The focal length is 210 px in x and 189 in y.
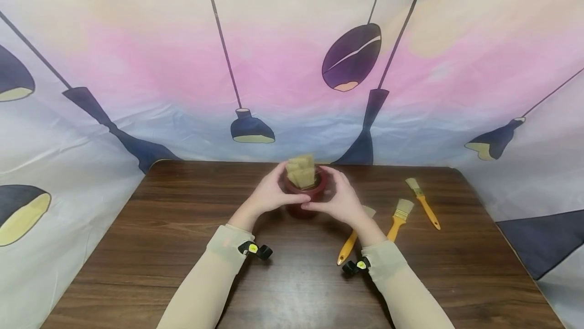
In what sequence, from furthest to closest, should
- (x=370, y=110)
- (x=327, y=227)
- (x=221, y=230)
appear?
(x=327, y=227), (x=370, y=110), (x=221, y=230)

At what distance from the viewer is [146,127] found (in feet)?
1.762

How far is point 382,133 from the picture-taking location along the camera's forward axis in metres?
0.544

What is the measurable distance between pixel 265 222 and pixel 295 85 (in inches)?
14.76

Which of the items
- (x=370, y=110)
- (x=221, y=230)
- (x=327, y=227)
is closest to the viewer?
(x=221, y=230)

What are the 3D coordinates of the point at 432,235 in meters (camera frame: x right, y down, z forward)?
(0.336, 0.200, 0.540)

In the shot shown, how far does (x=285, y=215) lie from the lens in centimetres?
57.6

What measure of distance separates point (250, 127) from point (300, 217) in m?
0.292

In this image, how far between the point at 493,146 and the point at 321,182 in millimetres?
446

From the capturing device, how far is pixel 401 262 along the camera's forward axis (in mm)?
398

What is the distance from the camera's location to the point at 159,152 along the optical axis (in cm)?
66.3

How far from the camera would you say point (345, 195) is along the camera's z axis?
18.36 inches

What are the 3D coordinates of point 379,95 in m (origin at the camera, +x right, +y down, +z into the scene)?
(0.171, -0.161, 0.456)

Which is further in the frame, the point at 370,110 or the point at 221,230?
the point at 370,110

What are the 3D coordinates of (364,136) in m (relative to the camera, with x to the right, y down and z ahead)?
(0.172, -0.079, 0.559)

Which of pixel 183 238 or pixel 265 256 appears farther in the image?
pixel 183 238

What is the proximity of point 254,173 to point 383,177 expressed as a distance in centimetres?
41.0

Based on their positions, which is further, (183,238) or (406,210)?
(406,210)

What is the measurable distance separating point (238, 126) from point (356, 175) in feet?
1.265

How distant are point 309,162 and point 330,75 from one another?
7.91 inches

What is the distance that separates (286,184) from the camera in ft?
1.598

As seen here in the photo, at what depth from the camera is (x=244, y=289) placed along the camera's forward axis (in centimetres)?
44.6

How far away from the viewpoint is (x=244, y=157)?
69.5 centimetres
